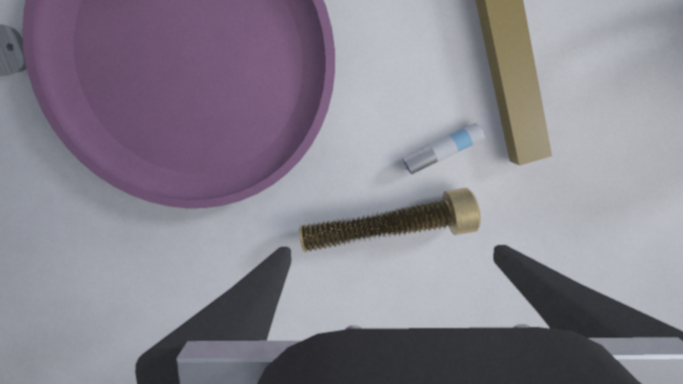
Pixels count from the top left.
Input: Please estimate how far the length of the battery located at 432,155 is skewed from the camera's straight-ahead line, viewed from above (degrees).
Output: 63
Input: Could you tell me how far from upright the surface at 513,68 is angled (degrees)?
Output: 90
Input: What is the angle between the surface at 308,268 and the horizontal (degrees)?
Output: 0
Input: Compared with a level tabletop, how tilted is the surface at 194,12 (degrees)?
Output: 0
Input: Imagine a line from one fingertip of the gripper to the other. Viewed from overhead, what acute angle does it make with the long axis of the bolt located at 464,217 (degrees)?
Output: 10
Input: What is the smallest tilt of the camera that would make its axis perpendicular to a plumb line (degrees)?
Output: 74
